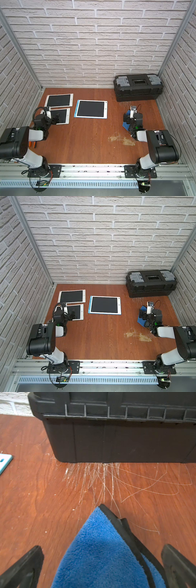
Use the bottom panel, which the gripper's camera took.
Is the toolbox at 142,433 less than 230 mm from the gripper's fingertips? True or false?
True.
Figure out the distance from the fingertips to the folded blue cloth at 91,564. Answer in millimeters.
50 mm.
